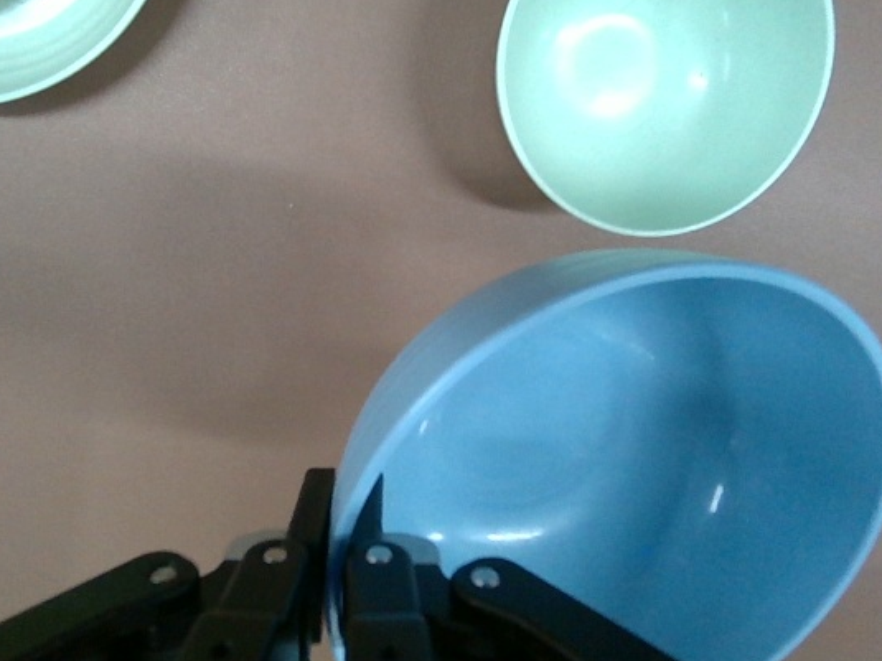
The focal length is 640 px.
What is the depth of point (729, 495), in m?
0.174
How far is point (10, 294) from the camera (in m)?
0.306
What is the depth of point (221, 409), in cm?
32.7
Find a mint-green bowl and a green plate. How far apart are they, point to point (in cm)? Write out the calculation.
Mint-green bowl: pixel (666, 50), depth ≈ 29.1 cm
Green plate: pixel (50, 27), depth ≈ 27.2 cm
Gap across the image ≈ 27.3 cm
Depth gap = 29.1 − 27.2 = 1.9 cm
Total distance = √(gap across the image² + depth gap²) = √(27.3² + 1.9²) = 27.4 cm
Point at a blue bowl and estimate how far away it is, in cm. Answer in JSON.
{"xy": [643, 464], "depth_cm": 18.5}
